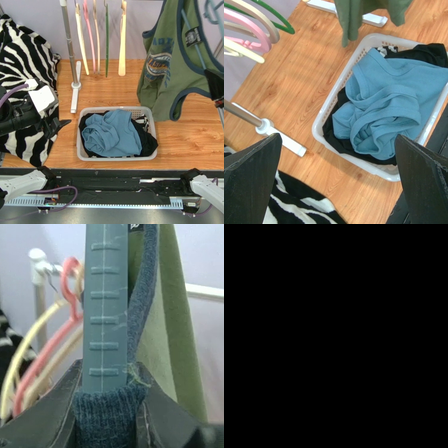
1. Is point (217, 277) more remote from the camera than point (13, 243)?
No
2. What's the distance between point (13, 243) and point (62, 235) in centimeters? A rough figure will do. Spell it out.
Eighteen centimetres
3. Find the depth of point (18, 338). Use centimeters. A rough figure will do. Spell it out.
One hundred seventeen centimetres
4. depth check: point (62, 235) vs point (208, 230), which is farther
Point (62, 235)
